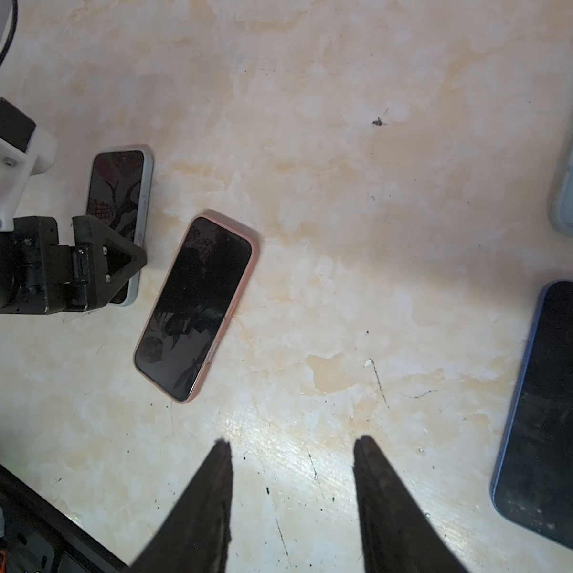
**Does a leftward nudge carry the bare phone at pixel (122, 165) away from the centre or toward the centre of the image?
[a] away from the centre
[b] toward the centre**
a

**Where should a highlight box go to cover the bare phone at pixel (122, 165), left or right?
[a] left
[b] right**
a

